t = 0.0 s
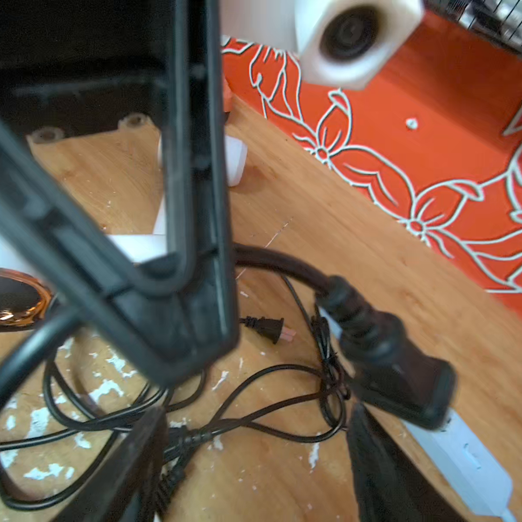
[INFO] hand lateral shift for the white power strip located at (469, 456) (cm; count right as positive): +19.8
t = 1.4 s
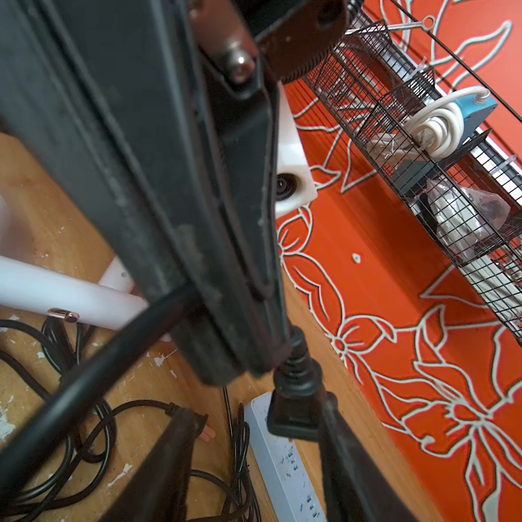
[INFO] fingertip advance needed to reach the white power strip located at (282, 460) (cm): 13.5
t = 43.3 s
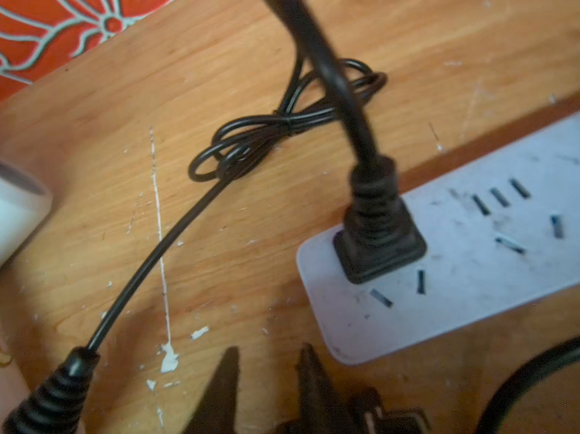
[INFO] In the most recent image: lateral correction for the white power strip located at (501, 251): right
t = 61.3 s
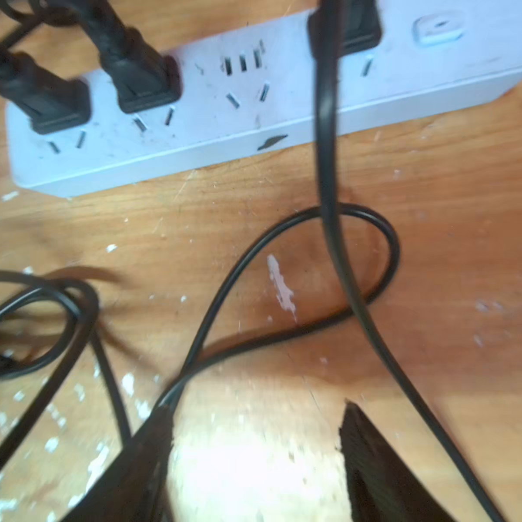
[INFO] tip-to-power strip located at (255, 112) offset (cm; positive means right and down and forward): [-0.2, -8.3, +7.3]
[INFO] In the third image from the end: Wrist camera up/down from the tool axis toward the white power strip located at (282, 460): down
